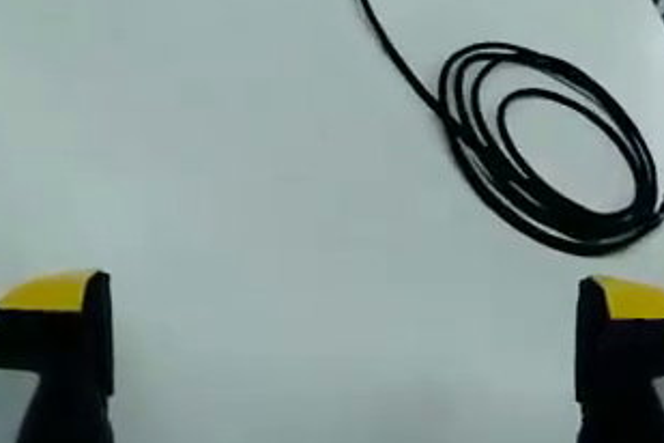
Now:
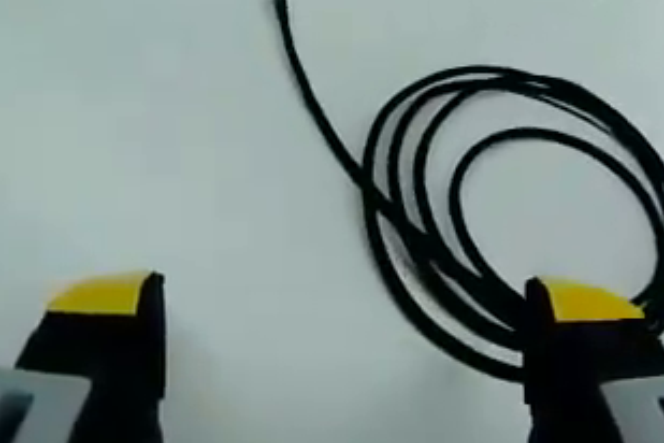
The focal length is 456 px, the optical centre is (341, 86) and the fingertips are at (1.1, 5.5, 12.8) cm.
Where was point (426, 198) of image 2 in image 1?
[485, 125]
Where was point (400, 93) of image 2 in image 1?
[454, 54]
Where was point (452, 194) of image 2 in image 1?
[500, 123]
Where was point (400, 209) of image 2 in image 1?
[472, 132]
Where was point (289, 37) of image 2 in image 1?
[368, 7]
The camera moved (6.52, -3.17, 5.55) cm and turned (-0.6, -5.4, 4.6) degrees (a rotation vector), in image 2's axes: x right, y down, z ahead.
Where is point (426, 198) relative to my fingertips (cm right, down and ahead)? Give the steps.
In image 1: (485, 125)
Lens distortion: small
Corrected for the turn = (485, 125) rotated by (0.6, 5.4, -4.6) degrees = (536, 108)
Parallax in x = 536 − 426 = 110 px
Pixels from centre = 536 − 341 = 195 px
Depth = (focal length × move right − pixels from centre × move ahead) ÷ parallax = (456 × 6.52 − 195 × 5.55) ÷ 110 = (2973.12 − 1082.25) ÷ 110 = 1890.87 ÷ 110 = 17.2 cm
Right of the camera ≈ 3.3 cm
Down from the camera ≈ 4.4 cm
From the fingertips = (right, down, depth) − fingertips = (3.3, 4.4, 17.2) − (1.1, 5.5, 12.8) = (2.2, -1.1, 4.4) cm
If I closed now, would that point be between the fingertips? no
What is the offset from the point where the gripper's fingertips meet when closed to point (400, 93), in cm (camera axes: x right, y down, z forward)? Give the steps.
In image 1: (454, 54)
Lens distortion: small
Corrected for the turn = (454, 54) rotated by (0.6, 5.4, -4.6) degrees = (498, 37)
Parallax in x = 498 − 400 = 98 px
Pixels from centre = 498 − 341 = 157 px
Depth = (focal length × move right − pixels from centre × move ahead) ÷ parallax = (456 × 6.52 − 157 × 5.55) ÷ 98 = (2973.12 − 871.35) ÷ 98 = 2101.77 ÷ 98 = 21.4 cm
Right of the camera = (x − centre x) × depth ÷ focal length = (400 − 341) × 21.4 ÷ 456 = 2.8 cm
Down from the camera = (y − centre y) × depth ÷ focal length = (93 − 86) × 21.4 ÷ 456 = 0.3 cm
From the fingertips = (right, down, depth) − fingertips = (2.8, 0.3, 21.4) − (1.1, 5.5, 12.8) = (1.7, -5.2, 8.6) cm
If I closed now, would that point be between the fingertips? no
